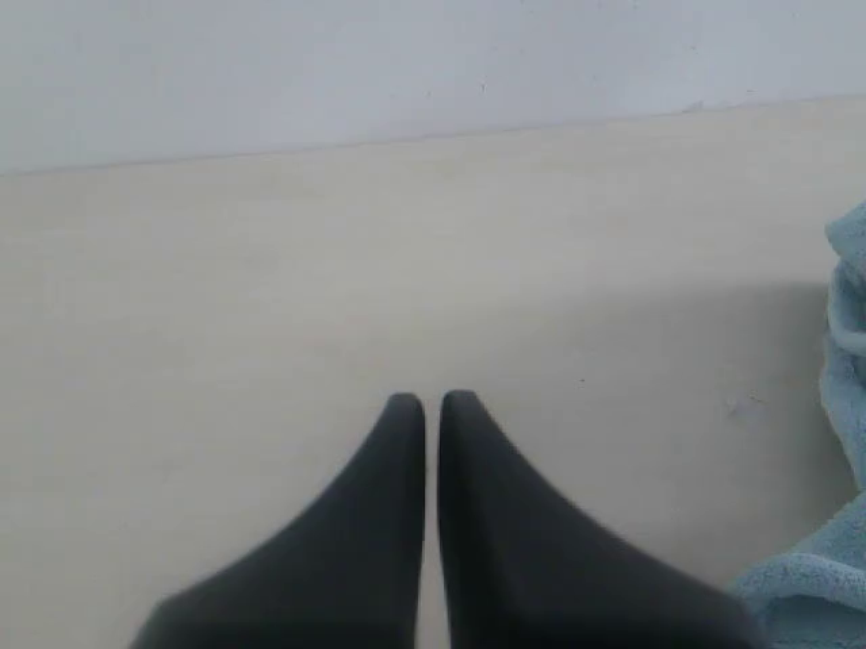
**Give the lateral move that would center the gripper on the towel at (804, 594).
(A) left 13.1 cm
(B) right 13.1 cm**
(B) right 13.1 cm

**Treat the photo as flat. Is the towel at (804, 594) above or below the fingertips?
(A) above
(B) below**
(B) below

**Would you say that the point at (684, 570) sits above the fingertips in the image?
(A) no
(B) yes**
(A) no

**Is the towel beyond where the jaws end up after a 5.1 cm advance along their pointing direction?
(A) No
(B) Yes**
(B) Yes

